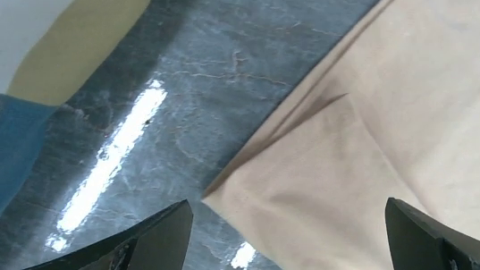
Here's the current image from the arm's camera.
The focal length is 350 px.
Query: Approach-axis distance from fingertips to the cloth at (438, 108), please. (Unit: centimeters)
Result: 13.3 cm along the approach axis.
Query: How far across, left or right, is the cloth at (438, 108) from the jaws (centimeters)?
Result: About 12.0 cm right.
